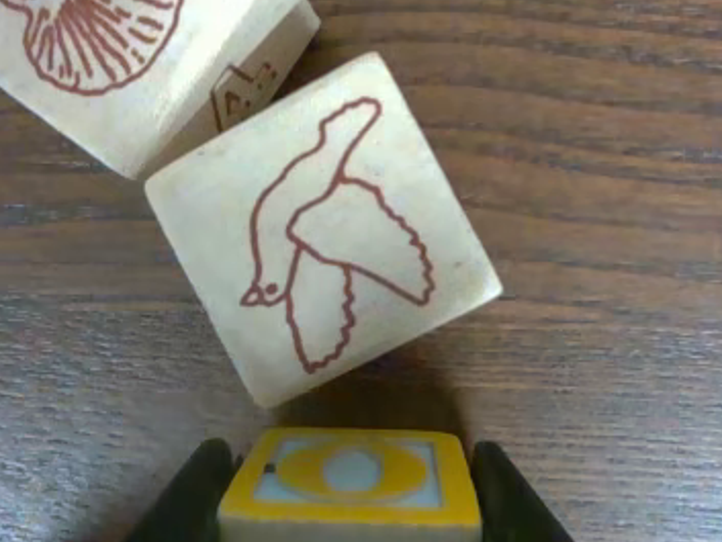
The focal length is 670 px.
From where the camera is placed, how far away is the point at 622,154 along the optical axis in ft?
0.323

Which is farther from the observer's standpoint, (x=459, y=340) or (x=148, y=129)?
(x=459, y=340)

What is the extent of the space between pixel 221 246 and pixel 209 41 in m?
0.023

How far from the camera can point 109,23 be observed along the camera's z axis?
0.072m

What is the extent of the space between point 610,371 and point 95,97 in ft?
0.266

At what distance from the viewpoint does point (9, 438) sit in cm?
11.2

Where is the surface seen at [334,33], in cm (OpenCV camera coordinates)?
(-0.4, -3.7, 10.0)

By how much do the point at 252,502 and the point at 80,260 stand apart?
0.055 metres

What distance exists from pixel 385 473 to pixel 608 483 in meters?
0.040

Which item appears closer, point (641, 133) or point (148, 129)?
point (148, 129)

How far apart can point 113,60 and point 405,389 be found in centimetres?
6.3

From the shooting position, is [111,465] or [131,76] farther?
[111,465]

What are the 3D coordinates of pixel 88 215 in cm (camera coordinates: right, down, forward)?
(-4.5, -0.9, 10.7)

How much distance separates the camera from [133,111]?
73 mm

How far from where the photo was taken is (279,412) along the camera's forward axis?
107 mm

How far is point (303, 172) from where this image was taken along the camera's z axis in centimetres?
7.1

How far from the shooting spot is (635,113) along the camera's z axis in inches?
3.84

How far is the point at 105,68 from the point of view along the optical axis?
0.073 metres

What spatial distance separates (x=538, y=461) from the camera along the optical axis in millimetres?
104

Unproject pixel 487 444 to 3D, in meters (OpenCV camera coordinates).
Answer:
(0.018, 0.025, 0.097)

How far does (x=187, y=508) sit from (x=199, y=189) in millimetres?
35
